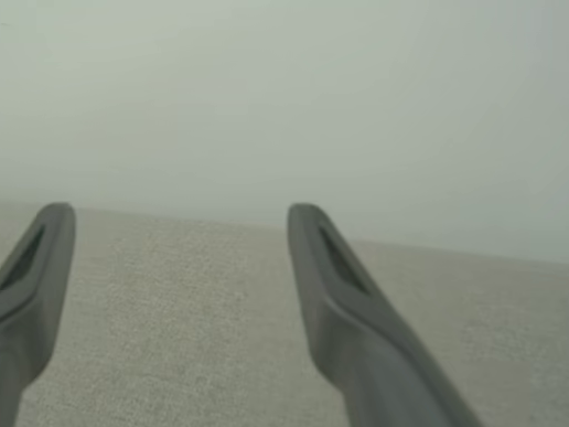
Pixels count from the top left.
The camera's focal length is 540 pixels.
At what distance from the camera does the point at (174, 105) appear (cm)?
That's 63.3 cm.

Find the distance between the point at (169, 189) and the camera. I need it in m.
That's 0.684 m.

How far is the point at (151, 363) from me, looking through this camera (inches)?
11.9 in, roughly.

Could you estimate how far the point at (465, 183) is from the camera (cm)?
It's roughly 62.2 cm from the lens.

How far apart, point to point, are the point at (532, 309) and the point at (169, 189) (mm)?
~440 mm

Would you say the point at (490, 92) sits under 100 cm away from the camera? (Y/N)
Y

